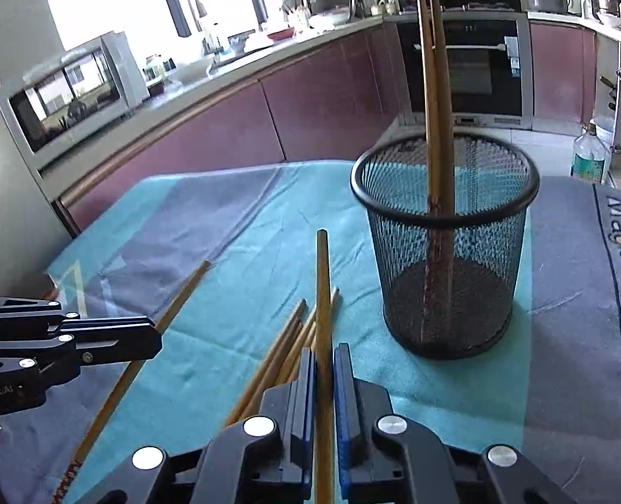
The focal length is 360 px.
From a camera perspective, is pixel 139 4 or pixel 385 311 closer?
pixel 385 311

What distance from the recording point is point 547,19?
4.526ft

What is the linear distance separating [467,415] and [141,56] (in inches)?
69.66

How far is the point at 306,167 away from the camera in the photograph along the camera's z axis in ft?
1.260

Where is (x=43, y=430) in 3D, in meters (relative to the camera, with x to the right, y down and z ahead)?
(-0.218, 0.140, 0.199)

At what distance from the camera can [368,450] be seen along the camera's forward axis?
0.240 ft

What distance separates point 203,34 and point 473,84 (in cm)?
162.2

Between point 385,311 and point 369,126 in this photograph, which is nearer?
point 385,311

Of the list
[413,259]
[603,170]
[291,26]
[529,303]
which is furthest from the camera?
[291,26]

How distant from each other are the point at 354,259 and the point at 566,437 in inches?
7.49

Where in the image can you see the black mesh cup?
[482, 264]

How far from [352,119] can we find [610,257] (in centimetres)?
165.3

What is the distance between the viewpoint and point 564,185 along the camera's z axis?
0.253 meters

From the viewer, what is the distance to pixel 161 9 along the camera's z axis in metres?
1.352

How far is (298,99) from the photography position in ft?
4.088

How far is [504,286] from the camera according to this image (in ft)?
0.509

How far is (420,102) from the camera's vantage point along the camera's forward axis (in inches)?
85.65

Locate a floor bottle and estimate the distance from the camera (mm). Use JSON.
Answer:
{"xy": [588, 156], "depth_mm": 1213}

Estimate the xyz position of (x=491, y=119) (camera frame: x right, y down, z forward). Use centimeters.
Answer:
(117.7, -89.1, 200.9)
